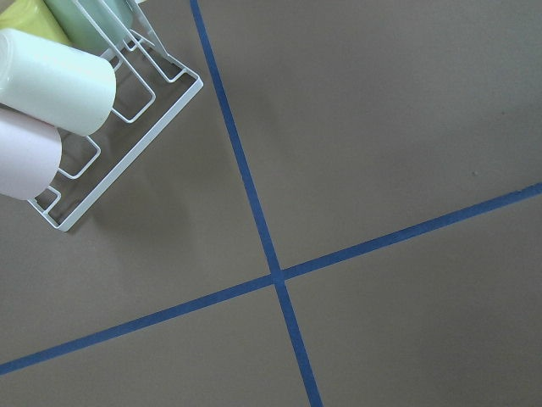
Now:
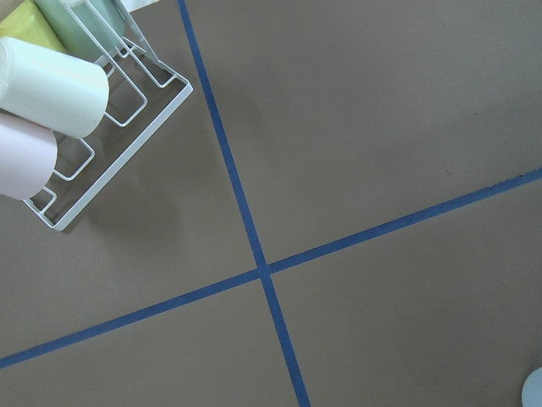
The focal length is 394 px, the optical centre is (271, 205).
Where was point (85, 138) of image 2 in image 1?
[91, 135]
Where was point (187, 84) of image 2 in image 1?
[197, 79]
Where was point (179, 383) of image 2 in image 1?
[188, 394]
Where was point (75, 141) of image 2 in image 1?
[81, 138]
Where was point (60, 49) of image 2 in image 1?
[65, 42]
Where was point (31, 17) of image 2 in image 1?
[35, 8]
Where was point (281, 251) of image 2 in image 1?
[296, 256]
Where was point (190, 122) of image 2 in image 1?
[201, 119]
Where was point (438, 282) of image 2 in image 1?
[463, 292]
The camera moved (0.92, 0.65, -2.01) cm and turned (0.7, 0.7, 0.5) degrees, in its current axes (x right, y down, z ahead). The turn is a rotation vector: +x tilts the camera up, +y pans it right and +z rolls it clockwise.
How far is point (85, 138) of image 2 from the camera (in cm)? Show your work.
Match in image 1: (91, 135)
Lens distortion: small
With the camera's turn undone = (91, 135) rotated by (-0.7, -0.7, -0.5) degrees = (85, 141)
Parallax in y = 141 − 138 = 3 px, too small to triangulate
Depth ≈ 47.1 cm
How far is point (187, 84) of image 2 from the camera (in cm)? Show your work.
Match in image 1: (197, 79)
Lens distortion: small
With the camera's turn undone = (197, 79) rotated by (-0.7, -0.7, -0.5) degrees = (191, 85)
Parallax in x = 191 − 187 = 4 px, too small to triangulate
Depth ≈ 46.5 cm
